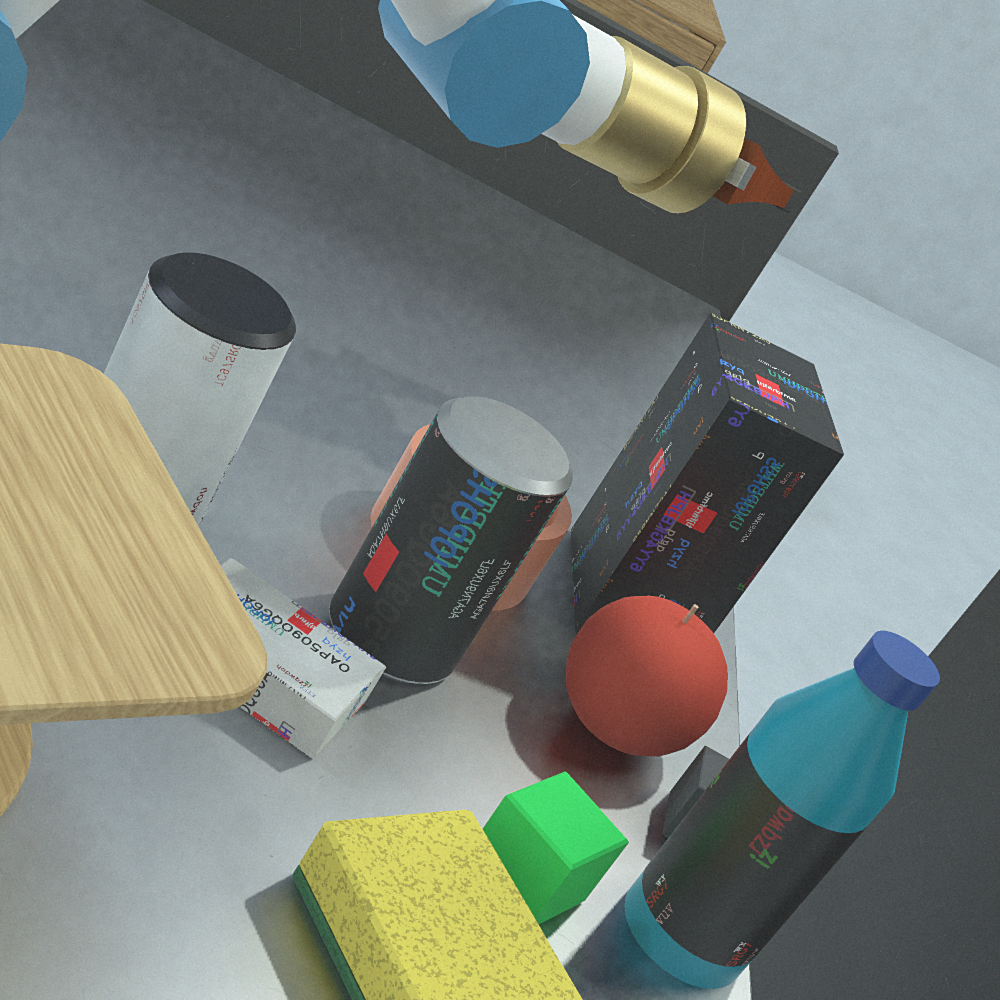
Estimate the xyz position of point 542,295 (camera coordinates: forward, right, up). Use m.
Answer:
(1.186, 0.031, 0.149)

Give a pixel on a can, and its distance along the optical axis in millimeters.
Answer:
(200, 364), 668 millimeters

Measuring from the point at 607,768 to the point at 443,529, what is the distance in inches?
6.03

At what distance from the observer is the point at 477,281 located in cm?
114.9

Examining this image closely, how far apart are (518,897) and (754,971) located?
3.262 feet

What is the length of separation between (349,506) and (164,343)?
0.632 ft

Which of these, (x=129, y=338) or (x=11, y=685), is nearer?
(x=11, y=685)

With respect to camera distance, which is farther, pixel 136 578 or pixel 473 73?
pixel 473 73

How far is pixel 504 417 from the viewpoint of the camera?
71.9 centimetres

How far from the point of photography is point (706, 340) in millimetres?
844

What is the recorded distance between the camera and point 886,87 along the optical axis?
3805 mm

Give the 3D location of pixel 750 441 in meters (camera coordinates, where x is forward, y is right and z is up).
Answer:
(0.787, 0.121, 0.028)

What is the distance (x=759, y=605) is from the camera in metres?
2.516

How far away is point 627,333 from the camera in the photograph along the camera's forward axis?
120.7 cm

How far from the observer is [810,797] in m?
0.623

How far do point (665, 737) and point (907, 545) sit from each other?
2327 mm

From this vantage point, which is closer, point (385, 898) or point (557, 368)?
point (385, 898)

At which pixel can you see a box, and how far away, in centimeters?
(707,478), 79.8 centimeters

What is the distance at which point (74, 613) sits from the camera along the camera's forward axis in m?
0.511
